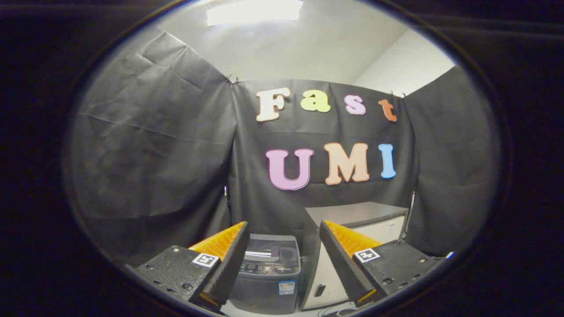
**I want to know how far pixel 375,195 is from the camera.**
31.1 inches

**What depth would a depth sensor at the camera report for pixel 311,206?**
30.7 inches

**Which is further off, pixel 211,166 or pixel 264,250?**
pixel 211,166

